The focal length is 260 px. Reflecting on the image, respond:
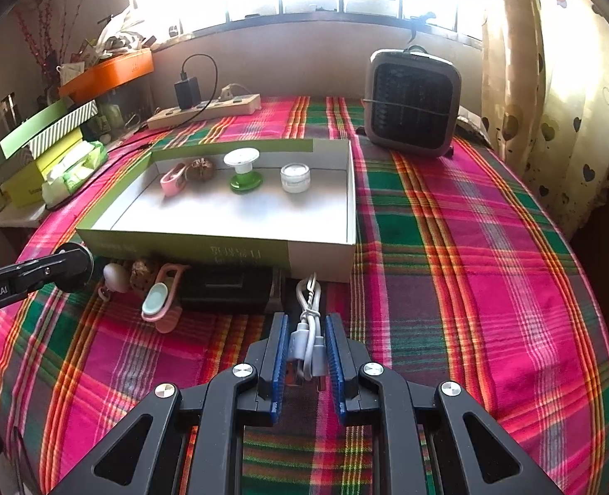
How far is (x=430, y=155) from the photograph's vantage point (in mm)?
281

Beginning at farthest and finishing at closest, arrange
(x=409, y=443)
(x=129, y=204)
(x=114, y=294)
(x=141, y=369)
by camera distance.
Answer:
(x=129, y=204), (x=114, y=294), (x=141, y=369), (x=409, y=443)

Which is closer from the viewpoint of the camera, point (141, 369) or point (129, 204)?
point (141, 369)

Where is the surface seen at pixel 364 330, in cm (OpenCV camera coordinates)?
(3.5, 4.8, 14.1)

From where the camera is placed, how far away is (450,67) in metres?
0.201

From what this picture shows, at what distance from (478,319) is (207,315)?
179mm

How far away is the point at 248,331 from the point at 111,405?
0.355 ft

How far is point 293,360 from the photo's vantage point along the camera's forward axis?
0.345ft

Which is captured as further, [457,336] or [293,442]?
[457,336]

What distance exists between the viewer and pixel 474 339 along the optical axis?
0.422 ft

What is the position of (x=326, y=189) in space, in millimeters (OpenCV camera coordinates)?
(20, -54, 234)

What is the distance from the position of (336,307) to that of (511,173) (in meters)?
0.357

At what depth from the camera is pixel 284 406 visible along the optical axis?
0.368 feet

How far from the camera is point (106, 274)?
0.145m

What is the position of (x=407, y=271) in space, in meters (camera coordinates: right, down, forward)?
(0.072, 0.017, 0.169)

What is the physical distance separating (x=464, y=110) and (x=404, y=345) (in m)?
0.455

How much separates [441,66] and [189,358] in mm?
356

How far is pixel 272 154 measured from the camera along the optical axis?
0.255 m

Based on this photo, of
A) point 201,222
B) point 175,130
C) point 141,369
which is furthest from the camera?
point 175,130

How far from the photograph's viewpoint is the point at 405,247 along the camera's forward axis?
0.606ft

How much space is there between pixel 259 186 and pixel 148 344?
0.173 meters

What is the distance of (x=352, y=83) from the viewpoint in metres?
0.505

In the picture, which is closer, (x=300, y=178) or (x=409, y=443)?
(x=409, y=443)
